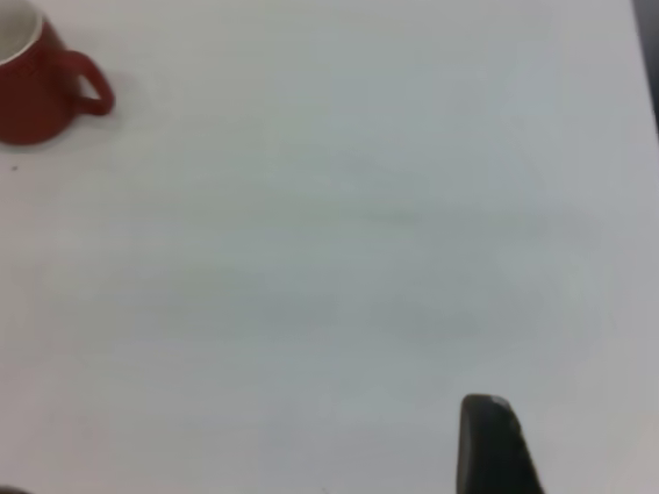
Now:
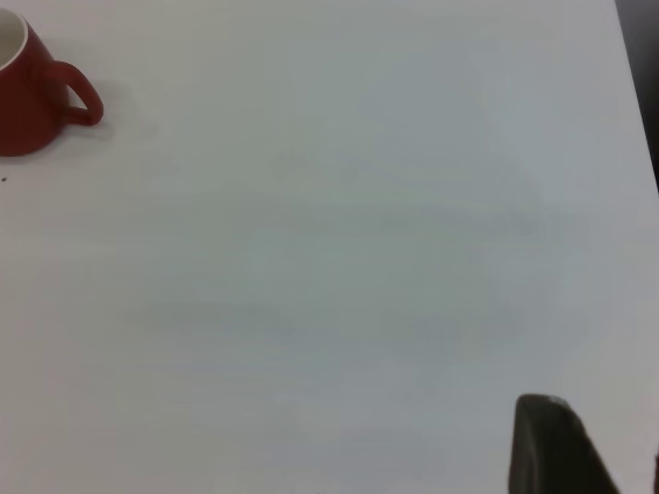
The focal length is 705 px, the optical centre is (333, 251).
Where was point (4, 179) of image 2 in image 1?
[14, 168]
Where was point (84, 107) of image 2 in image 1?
[96, 97]
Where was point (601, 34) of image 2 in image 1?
[615, 32]
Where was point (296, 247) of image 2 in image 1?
[304, 241]
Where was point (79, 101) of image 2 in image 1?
[91, 91]
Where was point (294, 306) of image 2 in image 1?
[301, 300]
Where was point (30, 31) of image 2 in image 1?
[45, 21]
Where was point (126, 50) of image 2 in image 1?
[138, 40]
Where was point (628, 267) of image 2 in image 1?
[636, 269]
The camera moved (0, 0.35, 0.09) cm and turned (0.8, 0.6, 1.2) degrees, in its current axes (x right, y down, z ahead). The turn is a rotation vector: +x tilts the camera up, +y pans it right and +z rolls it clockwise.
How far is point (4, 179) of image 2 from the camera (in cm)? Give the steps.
Same point in image 1: (14, 168)
Lens distortion: small
Without the rotation = (14, 168) rotated by (-0.8, -0.6, -1.2) degrees = (4, 184)
Disparity in y = 184 - 179 = 5 px, too small to triangulate
Estimated depth ≈ 57.2 cm
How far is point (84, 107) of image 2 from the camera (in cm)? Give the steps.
Same point in image 1: (96, 97)
Lens distortion: small
Without the rotation = (96, 97) rotated by (-0.8, -0.6, -1.2) degrees = (85, 112)
Disparity in y = 112 - 107 = 5 px, too small to triangulate
Estimated depth ≈ 59.3 cm
